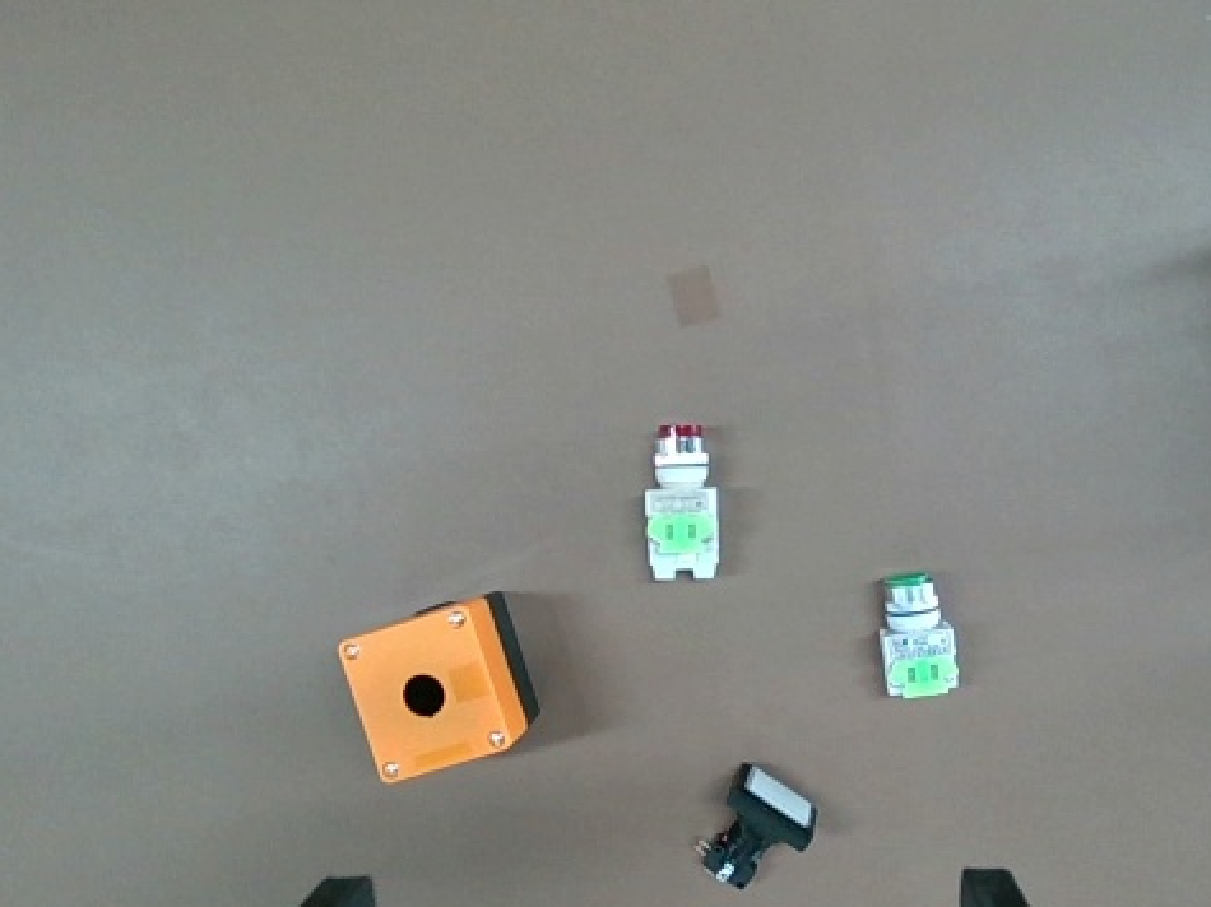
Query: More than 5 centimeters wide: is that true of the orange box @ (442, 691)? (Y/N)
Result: Y
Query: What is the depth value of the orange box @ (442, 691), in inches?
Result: about 20.1 inches
